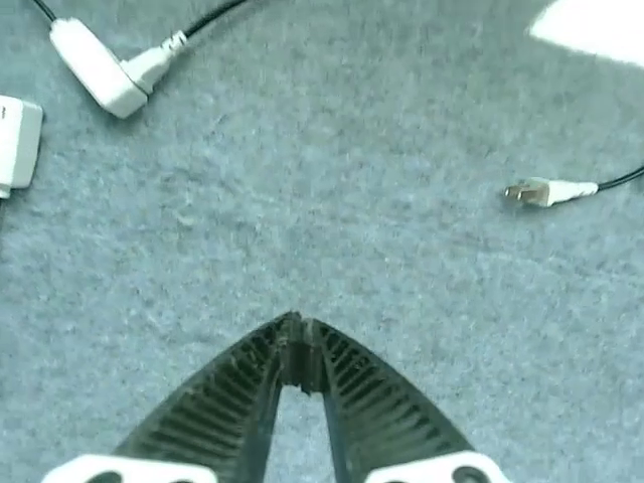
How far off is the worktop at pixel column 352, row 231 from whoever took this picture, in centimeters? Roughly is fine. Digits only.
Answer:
27
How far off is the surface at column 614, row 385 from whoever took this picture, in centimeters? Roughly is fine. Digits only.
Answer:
29
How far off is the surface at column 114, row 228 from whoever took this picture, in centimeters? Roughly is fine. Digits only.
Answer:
27
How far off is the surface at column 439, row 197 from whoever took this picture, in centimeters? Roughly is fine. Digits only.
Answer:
28
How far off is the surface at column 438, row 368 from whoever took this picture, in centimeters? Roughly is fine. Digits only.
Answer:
28
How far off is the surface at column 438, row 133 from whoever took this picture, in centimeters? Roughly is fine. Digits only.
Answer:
27
